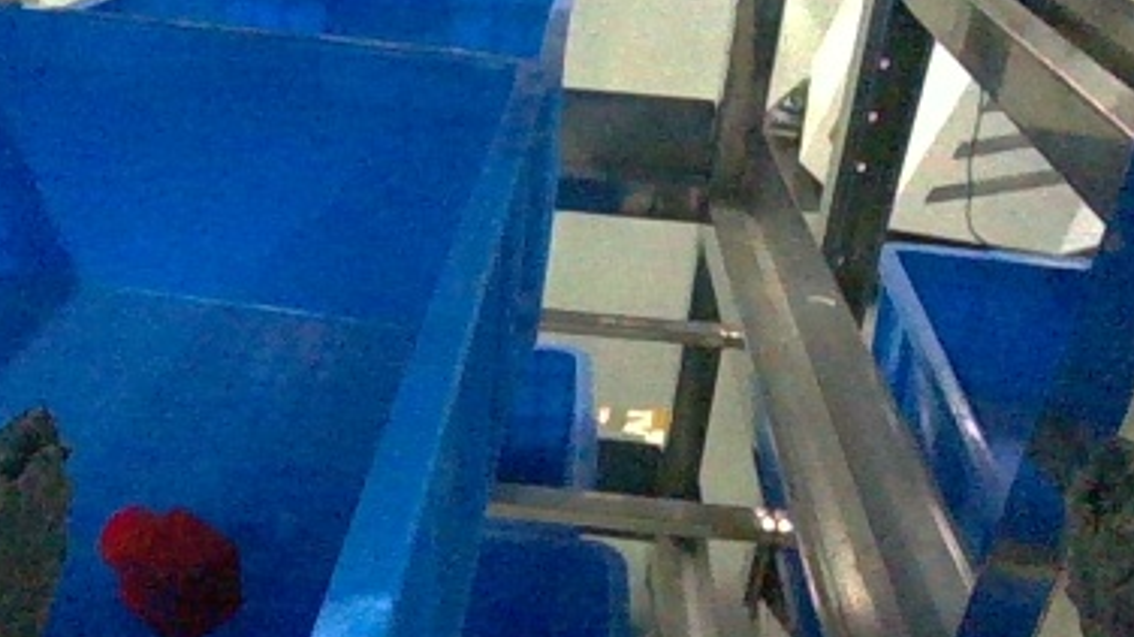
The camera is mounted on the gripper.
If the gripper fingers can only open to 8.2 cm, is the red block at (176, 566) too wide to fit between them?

no

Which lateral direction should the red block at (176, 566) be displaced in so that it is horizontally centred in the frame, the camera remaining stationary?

right

